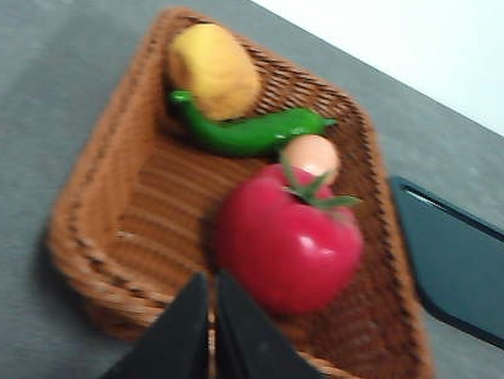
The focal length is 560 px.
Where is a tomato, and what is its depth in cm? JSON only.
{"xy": [291, 251], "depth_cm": 27.6}
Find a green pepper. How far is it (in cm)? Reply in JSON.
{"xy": [258, 135], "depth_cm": 41.2}
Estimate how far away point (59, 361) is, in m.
0.251
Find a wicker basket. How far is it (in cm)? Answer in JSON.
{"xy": [135, 206], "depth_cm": 33.4}
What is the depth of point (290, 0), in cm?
72.2
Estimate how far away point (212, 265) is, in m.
0.329
